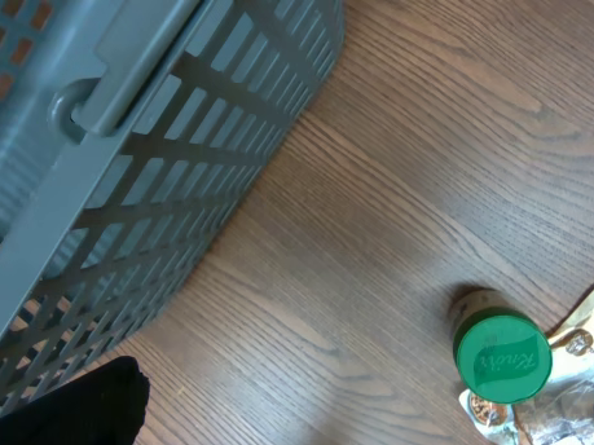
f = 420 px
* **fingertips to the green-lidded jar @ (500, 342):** 23.5 cm
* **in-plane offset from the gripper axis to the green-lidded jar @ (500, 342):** right by 10.7 cm, down by 12.9 cm
